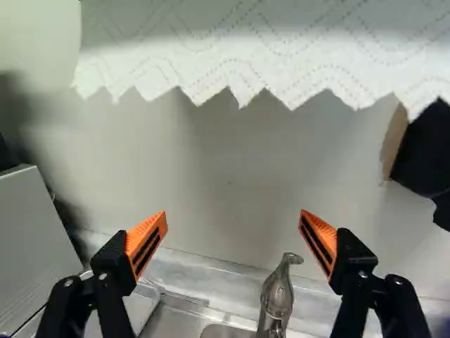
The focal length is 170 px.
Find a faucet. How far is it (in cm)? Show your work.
Location: (277, 292)
Opposite edges: (261, 292), (293, 299)
Apparent span = √((293 − 261)² + (299 − 292)²) = 33 px
Actual span ≈ 4.6 cm
Distance = focal length × actual span / apparent span = 170 × 4.6 / 33 = 23.7 cm
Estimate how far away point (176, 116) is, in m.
0.29
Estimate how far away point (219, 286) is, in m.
0.40
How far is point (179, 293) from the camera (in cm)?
41.9
